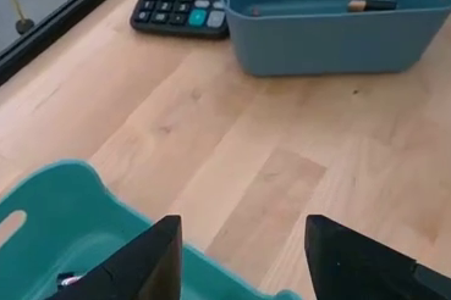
To be level with the teal bin near <297, 33>, the gripper must still advance 26.5 centimeters.
I need to move sideways to line up with the teal bin near <297, 33>, and the move is 6.7 centimeters right.
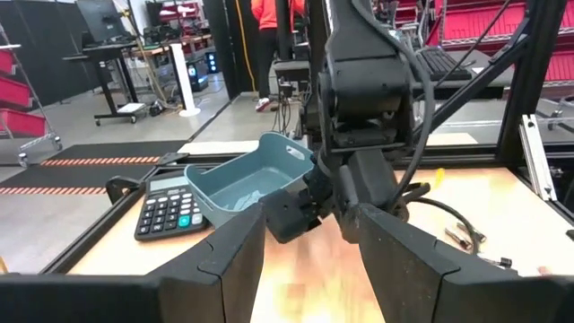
To be level with the dark calculator near <172, 218>, the gripper must still advance 32.4 centimeters.
I need to move sideways to line up with the dark calculator near <172, 218>, and the move is 20.5 centimeters left.
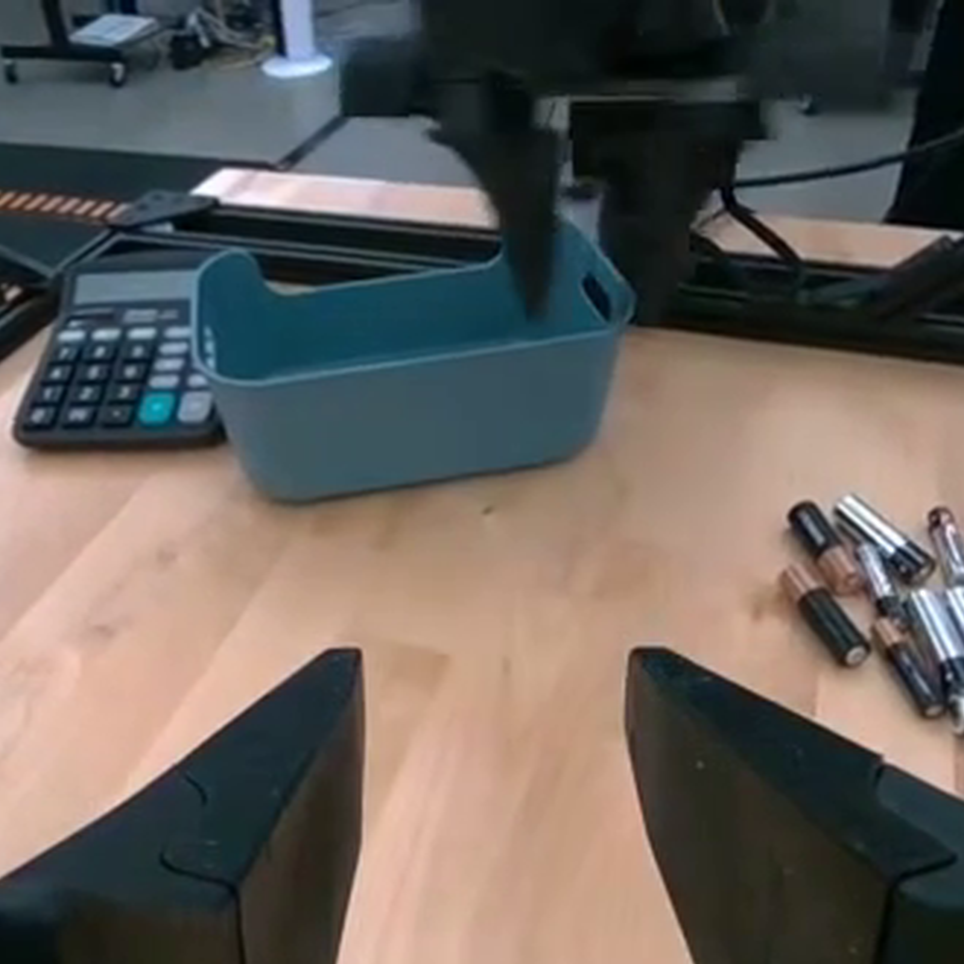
To be level with the slim dark cylindrical battery near <828, 623>, the gripper must still advance 24.6 centimeters.
I need to move sideways to line up with the slim dark cylindrical battery near <828, 623>, and the move is 15.3 centimeters right.
